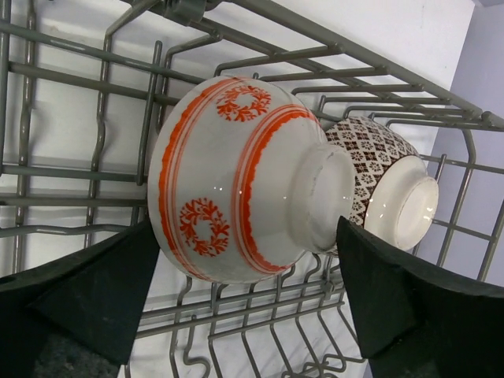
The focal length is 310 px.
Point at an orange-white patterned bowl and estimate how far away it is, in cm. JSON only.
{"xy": [246, 172], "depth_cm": 11.6}
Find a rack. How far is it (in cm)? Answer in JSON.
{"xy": [310, 293], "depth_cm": 28.0}
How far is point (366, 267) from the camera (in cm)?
10.7
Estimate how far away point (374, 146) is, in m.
0.200
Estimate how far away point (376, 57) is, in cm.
11.7
